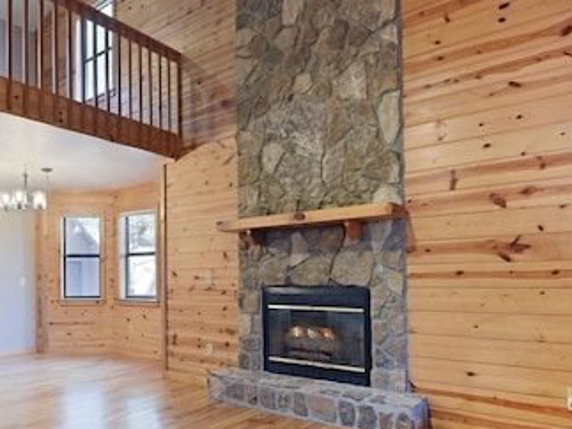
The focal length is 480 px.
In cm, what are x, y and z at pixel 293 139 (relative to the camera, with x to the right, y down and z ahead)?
(2, -64, 443)

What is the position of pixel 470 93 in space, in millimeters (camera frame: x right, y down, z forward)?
(1190, -782, 3627)

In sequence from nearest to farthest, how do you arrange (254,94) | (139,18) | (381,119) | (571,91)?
(571,91) → (381,119) → (254,94) → (139,18)

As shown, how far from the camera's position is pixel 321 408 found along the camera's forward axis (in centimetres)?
353

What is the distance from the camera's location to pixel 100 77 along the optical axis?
21.7 ft

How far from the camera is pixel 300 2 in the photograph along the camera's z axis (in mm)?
4551

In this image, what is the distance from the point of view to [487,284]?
341 cm

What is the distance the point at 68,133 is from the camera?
4.20 metres

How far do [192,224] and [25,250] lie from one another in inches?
131

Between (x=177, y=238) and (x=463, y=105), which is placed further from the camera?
(x=177, y=238)

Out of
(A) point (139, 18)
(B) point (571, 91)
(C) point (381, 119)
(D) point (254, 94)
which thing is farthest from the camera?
(A) point (139, 18)

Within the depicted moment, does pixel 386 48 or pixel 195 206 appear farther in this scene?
pixel 195 206

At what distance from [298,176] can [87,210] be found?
3.99 m

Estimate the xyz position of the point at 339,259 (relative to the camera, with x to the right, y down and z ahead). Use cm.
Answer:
(40, 39, 402)

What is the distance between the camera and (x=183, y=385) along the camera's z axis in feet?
15.2

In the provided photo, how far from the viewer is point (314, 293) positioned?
408cm

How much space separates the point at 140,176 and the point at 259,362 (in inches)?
120

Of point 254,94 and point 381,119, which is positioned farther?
point 254,94

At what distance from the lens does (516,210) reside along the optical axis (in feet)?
11.1

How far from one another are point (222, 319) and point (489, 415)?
244cm

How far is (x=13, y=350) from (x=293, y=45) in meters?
5.48

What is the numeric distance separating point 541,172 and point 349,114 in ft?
4.74

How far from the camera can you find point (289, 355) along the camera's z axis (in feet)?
13.7
